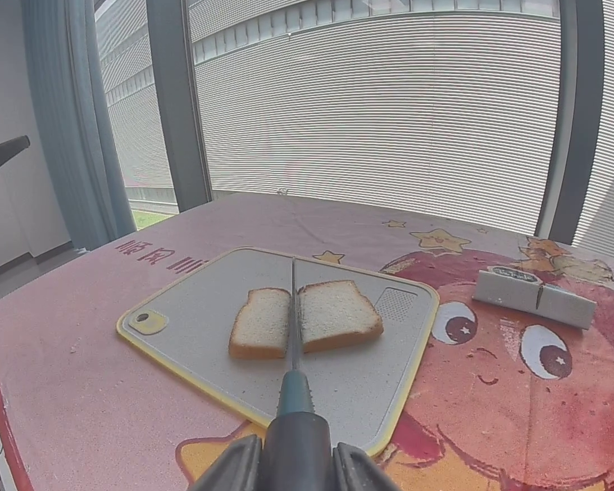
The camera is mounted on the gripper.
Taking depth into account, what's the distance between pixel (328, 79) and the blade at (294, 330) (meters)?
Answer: 0.947
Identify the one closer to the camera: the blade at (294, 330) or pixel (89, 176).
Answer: blade at (294, 330)
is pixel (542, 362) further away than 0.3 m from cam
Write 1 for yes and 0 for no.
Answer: 0
